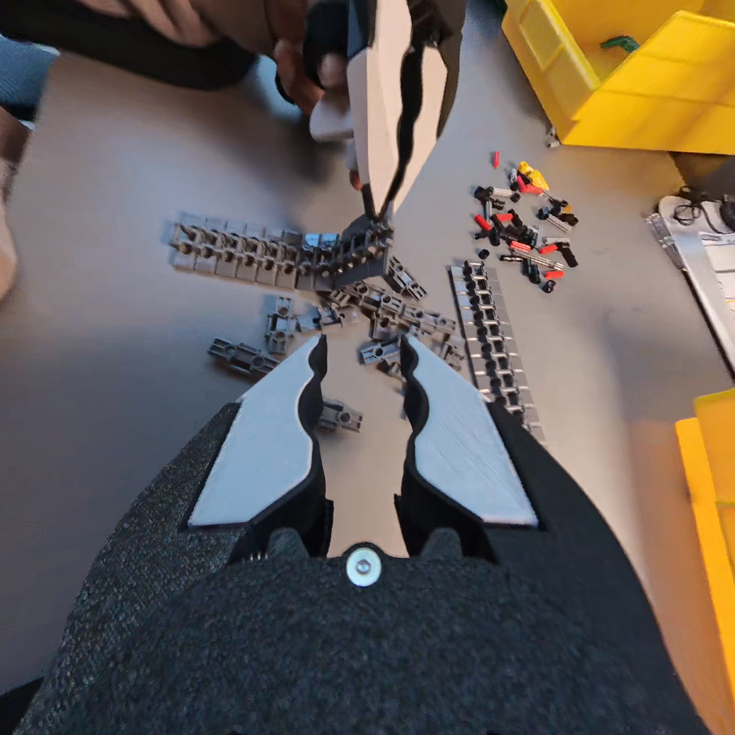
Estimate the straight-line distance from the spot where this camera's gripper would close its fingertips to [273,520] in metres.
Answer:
0.102

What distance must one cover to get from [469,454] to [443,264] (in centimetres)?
18.5

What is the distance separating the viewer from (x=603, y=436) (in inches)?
8.26

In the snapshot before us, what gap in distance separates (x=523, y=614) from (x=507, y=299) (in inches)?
8.72

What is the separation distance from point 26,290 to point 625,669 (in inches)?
10.29

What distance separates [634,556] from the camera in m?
0.186

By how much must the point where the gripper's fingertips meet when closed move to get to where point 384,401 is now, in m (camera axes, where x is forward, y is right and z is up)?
(0.033, 0.010, -0.035)

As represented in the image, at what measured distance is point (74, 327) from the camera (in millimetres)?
163

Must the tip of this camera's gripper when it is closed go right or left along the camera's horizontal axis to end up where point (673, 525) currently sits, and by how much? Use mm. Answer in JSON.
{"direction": "right", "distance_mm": 196}

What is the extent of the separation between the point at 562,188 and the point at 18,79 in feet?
1.640

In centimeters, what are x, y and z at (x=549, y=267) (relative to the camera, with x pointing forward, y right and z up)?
(25.2, 14.9, 8.2)

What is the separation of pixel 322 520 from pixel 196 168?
0.241 metres

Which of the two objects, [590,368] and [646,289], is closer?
[590,368]

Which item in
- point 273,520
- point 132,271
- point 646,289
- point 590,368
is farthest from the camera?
point 646,289

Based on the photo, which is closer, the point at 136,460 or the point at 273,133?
the point at 136,460

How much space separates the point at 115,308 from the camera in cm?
17.1

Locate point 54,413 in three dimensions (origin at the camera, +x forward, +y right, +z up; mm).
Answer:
(149, -151, -22)

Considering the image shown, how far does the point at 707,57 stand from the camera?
0.247 metres

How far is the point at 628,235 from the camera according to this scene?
28.8 centimetres

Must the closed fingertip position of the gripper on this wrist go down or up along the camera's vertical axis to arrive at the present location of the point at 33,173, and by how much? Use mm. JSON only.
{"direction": "up", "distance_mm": 102}

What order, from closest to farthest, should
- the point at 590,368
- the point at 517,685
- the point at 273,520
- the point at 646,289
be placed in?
1. the point at 517,685
2. the point at 273,520
3. the point at 590,368
4. the point at 646,289

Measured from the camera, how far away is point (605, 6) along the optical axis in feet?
1.193

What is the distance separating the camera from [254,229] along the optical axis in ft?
0.668

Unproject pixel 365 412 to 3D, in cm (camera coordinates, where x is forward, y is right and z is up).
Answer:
(18.2, -0.1, -2.6)

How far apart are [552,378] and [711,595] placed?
0.503 ft

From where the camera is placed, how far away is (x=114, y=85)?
219 mm

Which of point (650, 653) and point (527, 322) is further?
point (527, 322)
